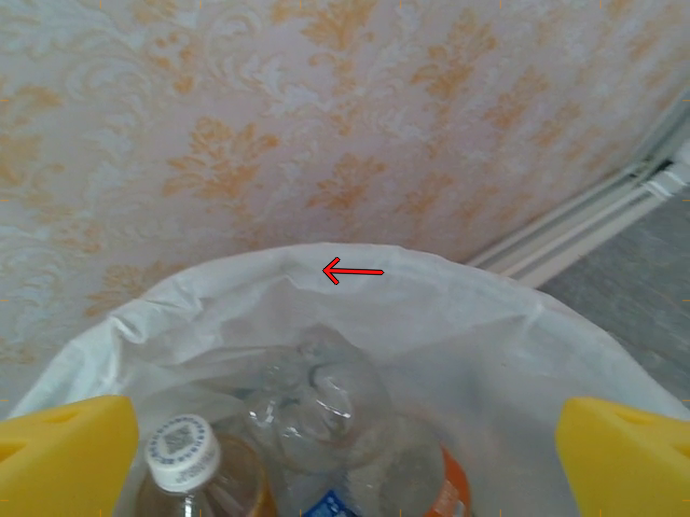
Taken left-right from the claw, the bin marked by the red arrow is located 0.009 m left.
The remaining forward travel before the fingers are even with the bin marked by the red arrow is 0.088 m.
